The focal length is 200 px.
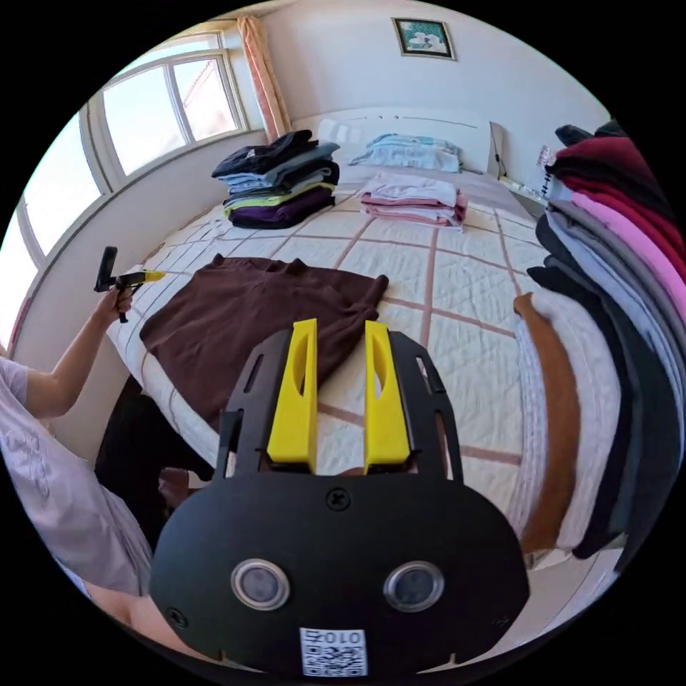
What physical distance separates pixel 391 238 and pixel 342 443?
43.0 centimetres

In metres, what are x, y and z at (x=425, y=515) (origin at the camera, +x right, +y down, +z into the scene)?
(0.022, 0.044, 0.040)

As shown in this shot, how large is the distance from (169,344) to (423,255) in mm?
551

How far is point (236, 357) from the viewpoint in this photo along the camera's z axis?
0.917 feet

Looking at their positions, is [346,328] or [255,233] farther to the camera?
[255,233]

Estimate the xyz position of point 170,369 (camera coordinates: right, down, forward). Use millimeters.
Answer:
(-326, 35, 291)

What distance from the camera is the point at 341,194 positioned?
649 millimetres

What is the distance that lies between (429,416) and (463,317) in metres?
0.260

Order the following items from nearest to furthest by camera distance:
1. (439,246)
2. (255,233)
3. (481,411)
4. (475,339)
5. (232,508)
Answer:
(232,508), (481,411), (475,339), (439,246), (255,233)

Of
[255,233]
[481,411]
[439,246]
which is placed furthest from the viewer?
[255,233]

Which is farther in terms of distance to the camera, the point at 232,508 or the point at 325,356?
the point at 325,356

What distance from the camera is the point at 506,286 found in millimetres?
296

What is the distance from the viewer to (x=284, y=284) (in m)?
0.349

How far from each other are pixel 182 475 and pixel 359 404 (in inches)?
28.28

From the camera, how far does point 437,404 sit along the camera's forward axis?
2.94 inches

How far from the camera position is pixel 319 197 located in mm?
544

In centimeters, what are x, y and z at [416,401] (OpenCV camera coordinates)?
(2.9, 2.0, 7.5)

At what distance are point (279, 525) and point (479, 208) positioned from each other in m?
0.865

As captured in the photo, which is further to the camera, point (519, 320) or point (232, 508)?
point (519, 320)

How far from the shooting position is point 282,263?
15.60 inches

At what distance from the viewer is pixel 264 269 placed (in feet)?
1.277

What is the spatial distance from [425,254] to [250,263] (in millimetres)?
388

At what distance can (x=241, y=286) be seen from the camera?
1.190 feet
